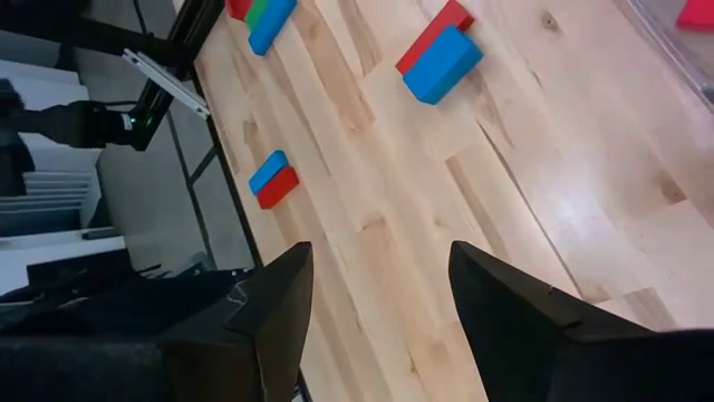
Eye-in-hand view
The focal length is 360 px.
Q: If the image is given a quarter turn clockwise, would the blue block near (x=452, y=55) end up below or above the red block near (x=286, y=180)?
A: below
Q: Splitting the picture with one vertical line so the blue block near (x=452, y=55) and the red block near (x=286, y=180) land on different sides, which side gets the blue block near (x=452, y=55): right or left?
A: right
